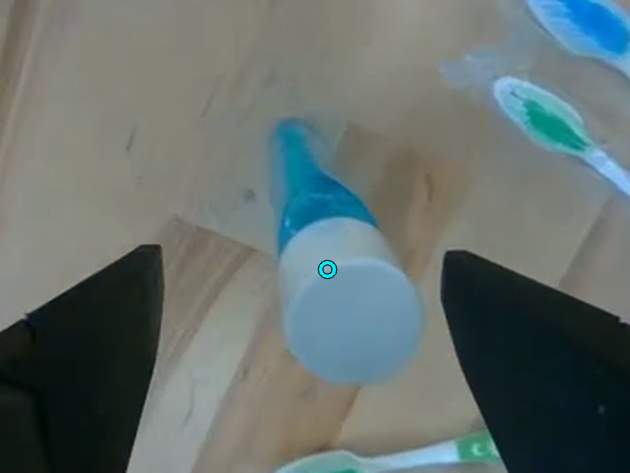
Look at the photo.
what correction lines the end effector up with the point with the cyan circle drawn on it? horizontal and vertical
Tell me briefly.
Roughly 2 mm right and 9 mm up.
